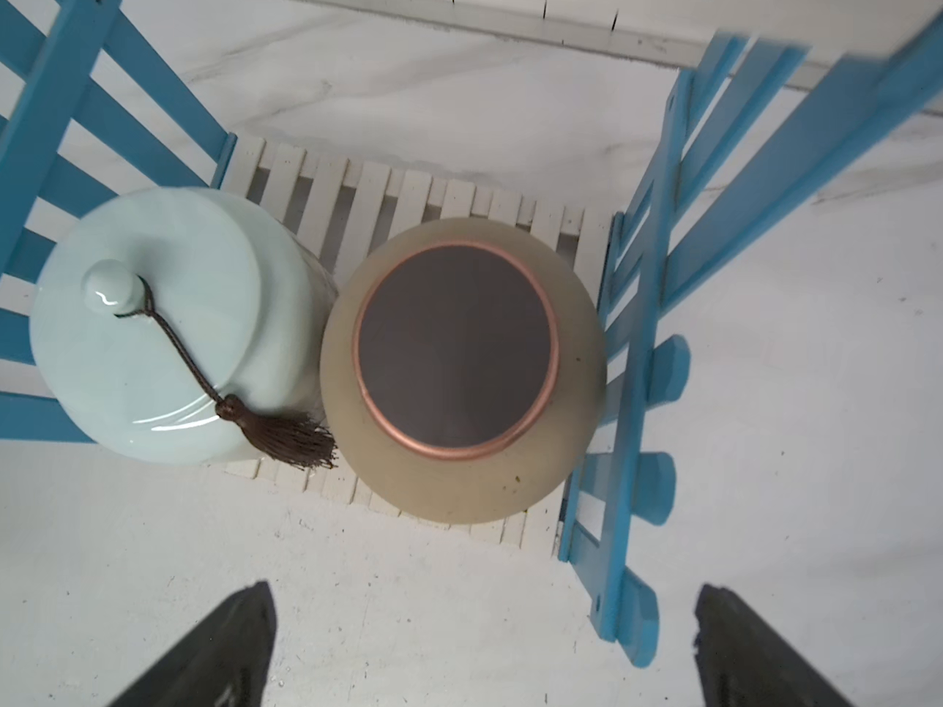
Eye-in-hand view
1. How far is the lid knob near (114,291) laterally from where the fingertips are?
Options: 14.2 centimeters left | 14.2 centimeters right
14.2 centimeters left
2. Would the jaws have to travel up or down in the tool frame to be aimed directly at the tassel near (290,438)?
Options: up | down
down
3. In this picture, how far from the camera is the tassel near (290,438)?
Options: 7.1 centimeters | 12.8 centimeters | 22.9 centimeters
22.9 centimeters
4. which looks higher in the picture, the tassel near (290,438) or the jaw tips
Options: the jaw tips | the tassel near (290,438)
the tassel near (290,438)
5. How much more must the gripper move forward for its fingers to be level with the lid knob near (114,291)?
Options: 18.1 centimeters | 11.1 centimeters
11.1 centimeters
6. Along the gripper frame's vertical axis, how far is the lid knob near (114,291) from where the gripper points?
1.9 centimeters up.
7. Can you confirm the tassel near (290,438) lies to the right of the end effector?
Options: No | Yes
No
